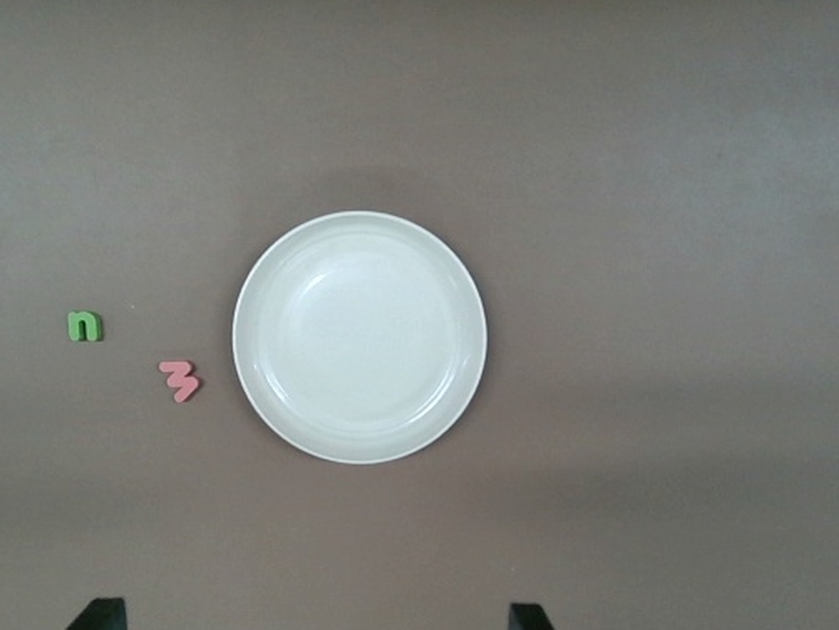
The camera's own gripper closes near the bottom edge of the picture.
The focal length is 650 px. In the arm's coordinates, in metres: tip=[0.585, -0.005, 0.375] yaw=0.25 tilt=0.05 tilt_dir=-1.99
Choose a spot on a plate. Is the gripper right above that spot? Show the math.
Plate: at (359, 335)
Spot straight below the gripper: (361, 384)
Offset right in the picture ≈ -0.001 m
Offset up in the picture ≈ 0.040 m
Picture right, in the arm's axes = (cos(yaw), sin(yaw)) = (cos(0.25), sin(0.25)) = (0.969, 0.247)
Picture up, in the arm's axes = (-sin(yaw), cos(yaw)) = (-0.247, 0.969)
Move = offset right * picture right + offset up * picture up = -0.001 * (0.969, 0.247) + 0.040 * (-0.247, 0.969) = (-0.011, 0.039) m
New position = tip + move = (0.585, -0.005) + (-0.011, 0.039) = (0.574, 0.034) m
Length of the move = sqrt((-0.011)^2 + 0.039^2) = 0.041 m
Lined up (within 0.02 m)? 0.041 >= 0.02, so no
